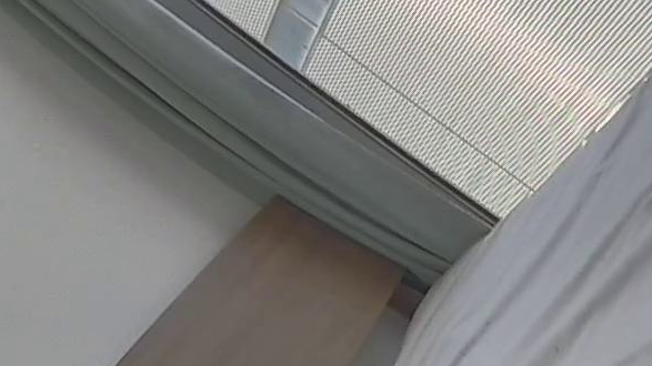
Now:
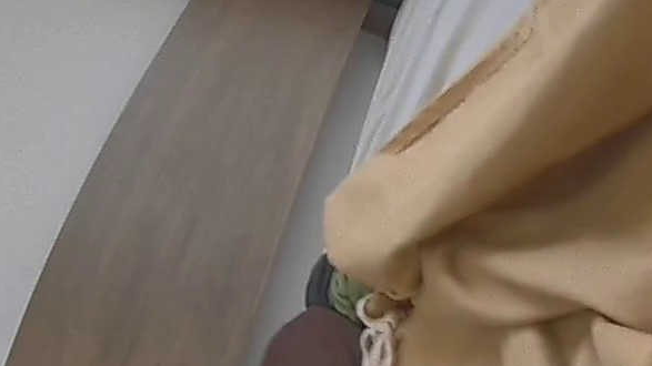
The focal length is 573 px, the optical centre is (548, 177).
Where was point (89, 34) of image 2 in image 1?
[119, 253]
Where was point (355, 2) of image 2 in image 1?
[383, 282]
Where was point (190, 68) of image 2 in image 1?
[207, 320]
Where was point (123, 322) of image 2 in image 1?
out of view
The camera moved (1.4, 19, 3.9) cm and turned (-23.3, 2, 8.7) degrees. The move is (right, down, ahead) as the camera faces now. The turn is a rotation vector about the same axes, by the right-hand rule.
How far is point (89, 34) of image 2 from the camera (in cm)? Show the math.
Match in image 1: (119, 253)
Lens distortion: too large to triangulate
Estimated depth ≈ 105.4 cm
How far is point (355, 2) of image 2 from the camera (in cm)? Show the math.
Match in image 1: (383, 282)
Lens distortion: too large to triangulate
Estimated depth ≈ 134.2 cm
